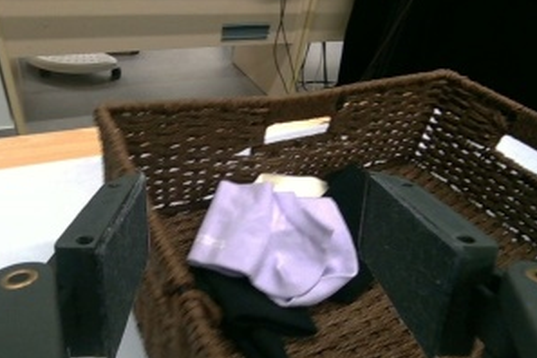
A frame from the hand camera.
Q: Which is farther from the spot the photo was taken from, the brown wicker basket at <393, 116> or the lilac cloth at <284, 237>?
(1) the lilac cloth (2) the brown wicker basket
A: 2
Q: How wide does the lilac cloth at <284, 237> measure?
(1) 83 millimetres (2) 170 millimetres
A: 1
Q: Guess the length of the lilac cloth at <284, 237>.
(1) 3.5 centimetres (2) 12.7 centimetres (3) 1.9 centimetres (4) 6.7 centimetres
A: 2
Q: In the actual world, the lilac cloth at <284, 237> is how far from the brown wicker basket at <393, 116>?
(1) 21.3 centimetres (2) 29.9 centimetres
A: 1
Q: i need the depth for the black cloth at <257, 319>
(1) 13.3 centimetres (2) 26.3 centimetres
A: 2
